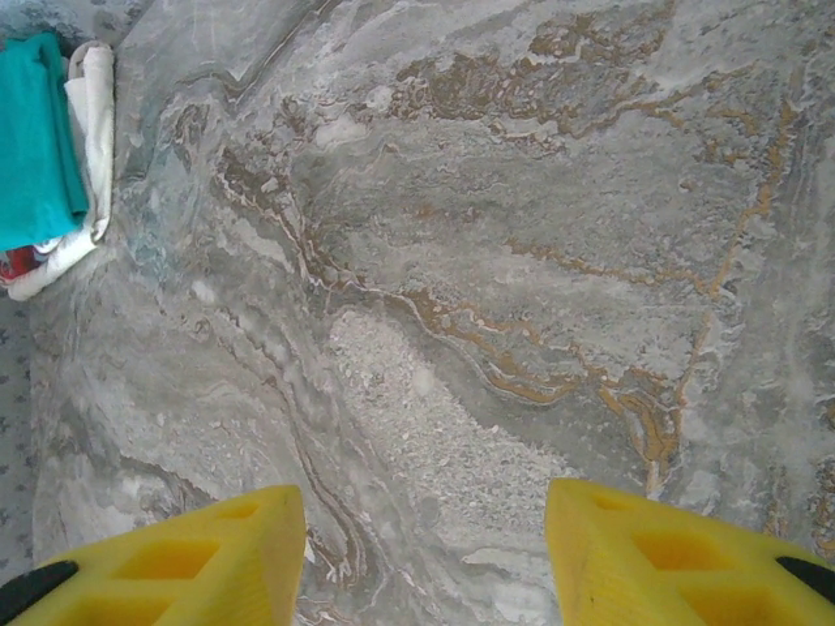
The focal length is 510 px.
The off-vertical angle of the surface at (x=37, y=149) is 70°.
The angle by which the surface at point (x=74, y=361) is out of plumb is 90°.
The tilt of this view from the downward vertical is 40°.
